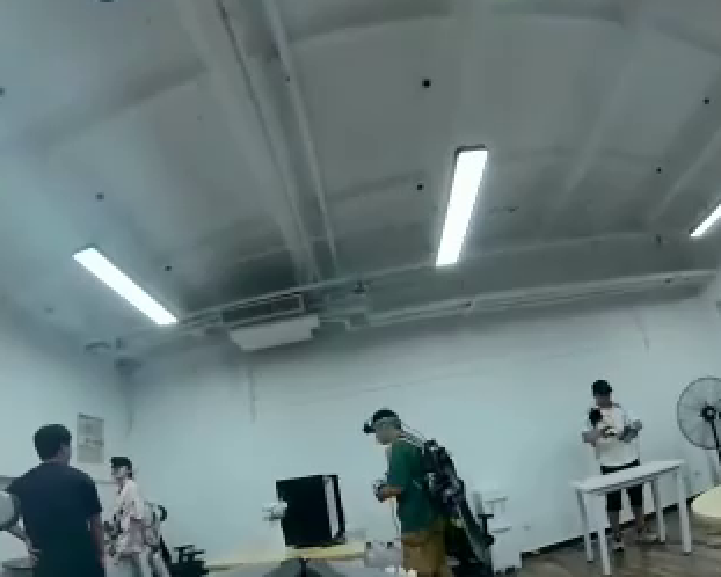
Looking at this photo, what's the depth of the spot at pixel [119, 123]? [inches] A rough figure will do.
82 in
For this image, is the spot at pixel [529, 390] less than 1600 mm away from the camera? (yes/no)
no
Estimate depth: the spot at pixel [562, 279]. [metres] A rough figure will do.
4.38 m
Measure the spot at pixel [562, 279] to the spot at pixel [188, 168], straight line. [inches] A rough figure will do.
170 in
